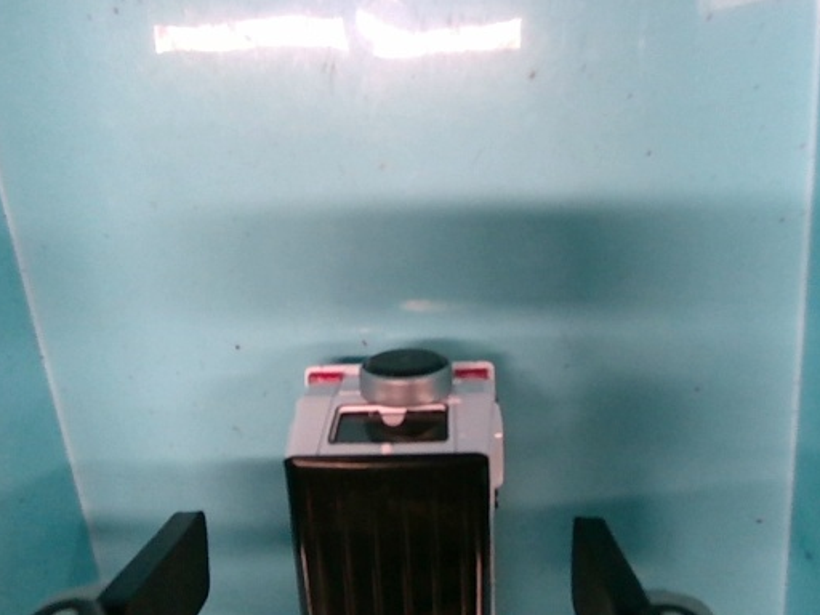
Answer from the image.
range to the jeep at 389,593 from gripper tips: 27 millimeters
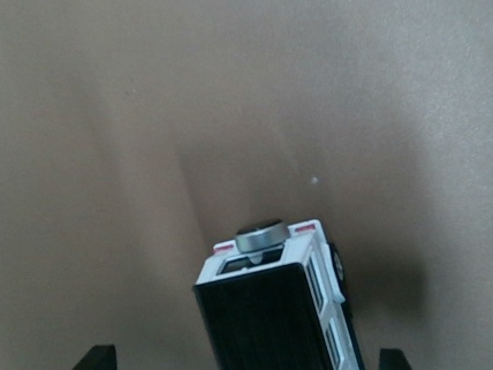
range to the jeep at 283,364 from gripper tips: 21 millimeters
